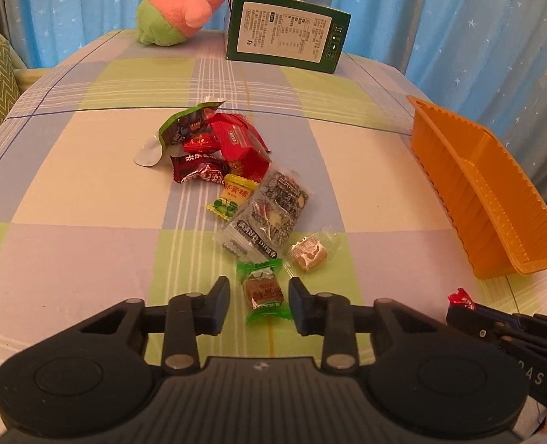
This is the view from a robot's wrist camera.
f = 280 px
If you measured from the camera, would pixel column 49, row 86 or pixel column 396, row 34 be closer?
Pixel column 49, row 86

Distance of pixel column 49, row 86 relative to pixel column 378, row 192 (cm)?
49.8 centimetres

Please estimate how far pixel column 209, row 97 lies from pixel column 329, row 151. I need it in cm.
16.7 centimetres

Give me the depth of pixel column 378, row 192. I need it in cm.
27.4 centimetres

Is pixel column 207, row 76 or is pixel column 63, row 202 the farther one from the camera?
Pixel column 207, row 76

